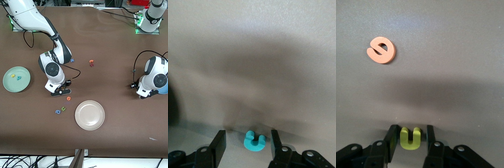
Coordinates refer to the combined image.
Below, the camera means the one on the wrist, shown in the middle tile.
How far from the camera would you say point <334, 110> is (millimeters)? Answer in a sentence.
=> Point <334, 110> is at a depth of 137 mm.
distance camera point <320, 138>
In millimeters, please. Answer in a sentence.
=> From where the picture was taken, point <320, 138> is about 151 mm away.
Straight-line distance, point <318, 109> to point <320, 138> (millimeters)? Answer in a sentence.
=> The actual distance between point <318, 109> and point <320, 138> is close to 40 mm.
Depth reading at point <278, 63> (millimeters)? Answer in a sentence.
=> In camera coordinates, point <278, 63> has a depth of 126 mm.
camera to point <303, 83> distance pls
In millimeters, please. Answer in a sentence.
=> Relative to the camera, point <303, 83> sits at a depth of 130 mm.
